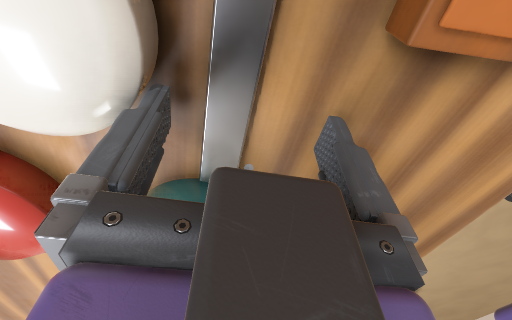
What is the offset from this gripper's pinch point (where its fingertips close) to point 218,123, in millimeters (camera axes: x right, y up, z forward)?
(-20, -1, 9)

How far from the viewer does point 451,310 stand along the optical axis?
2.820m

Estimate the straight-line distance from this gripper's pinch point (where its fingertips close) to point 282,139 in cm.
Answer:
3.7

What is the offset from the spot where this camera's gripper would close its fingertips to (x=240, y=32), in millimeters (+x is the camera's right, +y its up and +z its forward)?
(-4, 41, -28)

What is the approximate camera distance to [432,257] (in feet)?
6.437

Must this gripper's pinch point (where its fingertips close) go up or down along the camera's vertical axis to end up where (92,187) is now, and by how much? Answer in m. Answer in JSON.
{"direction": "down", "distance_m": 0.034}

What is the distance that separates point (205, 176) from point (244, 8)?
4.78 inches

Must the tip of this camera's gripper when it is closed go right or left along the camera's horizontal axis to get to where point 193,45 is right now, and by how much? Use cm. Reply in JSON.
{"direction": "left", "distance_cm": 3.0}

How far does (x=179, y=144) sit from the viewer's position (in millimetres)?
185

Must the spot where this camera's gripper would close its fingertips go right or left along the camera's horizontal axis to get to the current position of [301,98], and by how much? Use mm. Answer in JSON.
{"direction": "right", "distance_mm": 34}

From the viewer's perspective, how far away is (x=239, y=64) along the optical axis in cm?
13.9

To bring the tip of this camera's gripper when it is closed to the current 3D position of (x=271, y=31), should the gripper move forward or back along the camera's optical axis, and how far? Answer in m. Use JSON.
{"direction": "back", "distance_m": 0.022}

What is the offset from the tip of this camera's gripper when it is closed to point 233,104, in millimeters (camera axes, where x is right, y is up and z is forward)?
(-10, 10, -1)

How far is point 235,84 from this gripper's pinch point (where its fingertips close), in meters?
0.023

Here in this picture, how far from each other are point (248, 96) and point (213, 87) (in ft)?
0.071

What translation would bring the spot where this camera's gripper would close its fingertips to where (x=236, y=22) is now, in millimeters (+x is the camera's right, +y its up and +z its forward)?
(-5, 44, -32)

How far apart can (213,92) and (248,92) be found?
21mm

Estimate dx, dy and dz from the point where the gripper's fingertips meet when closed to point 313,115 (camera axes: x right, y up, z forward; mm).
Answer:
(44, 6, 13)

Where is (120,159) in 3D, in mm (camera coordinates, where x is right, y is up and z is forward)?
(-51, 0, 93)

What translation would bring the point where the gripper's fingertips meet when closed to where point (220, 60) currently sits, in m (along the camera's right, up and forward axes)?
(-0.015, 0.030, -0.019)
